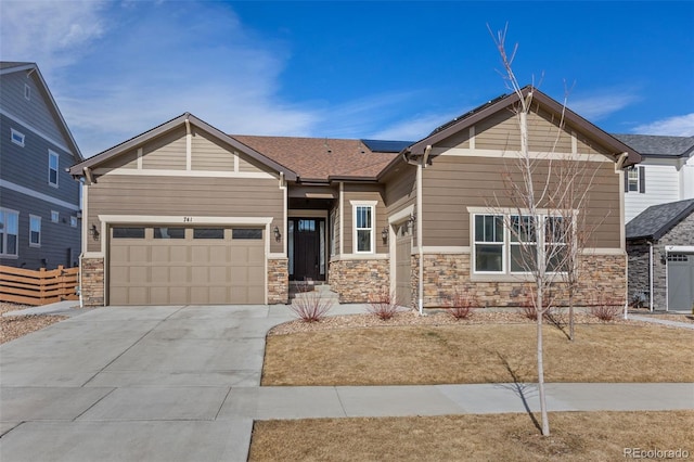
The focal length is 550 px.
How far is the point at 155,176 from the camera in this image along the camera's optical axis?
1566 cm

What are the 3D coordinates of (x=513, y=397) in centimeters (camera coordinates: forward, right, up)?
(786, 238, -238)

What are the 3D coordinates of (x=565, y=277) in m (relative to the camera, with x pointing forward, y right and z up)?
(13.78, 5.48, -1.16)

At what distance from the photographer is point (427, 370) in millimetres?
9172

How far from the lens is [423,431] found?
246 inches

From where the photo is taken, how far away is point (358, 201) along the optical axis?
679 inches

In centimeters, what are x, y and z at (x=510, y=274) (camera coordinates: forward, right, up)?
(1400, 416, -112)

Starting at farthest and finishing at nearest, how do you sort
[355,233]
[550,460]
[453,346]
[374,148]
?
1. [374,148]
2. [355,233]
3. [453,346]
4. [550,460]

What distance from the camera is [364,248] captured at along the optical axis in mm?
17125

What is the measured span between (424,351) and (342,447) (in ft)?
15.1

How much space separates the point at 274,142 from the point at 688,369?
16106 mm

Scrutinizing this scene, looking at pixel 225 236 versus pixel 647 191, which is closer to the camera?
pixel 225 236

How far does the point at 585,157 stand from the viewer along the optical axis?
14.6 metres

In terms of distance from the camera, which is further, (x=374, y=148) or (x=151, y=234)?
(x=374, y=148)

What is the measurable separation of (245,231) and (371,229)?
388 centimetres

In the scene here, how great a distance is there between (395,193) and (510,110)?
400cm

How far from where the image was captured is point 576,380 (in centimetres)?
901

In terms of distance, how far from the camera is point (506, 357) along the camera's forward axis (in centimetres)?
995

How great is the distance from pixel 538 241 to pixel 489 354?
451 cm

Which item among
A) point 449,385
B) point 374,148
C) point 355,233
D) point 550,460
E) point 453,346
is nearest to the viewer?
point 550,460

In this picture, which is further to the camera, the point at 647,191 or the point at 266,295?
the point at 647,191

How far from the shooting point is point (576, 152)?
47.9 feet

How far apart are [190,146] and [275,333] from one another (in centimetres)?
692
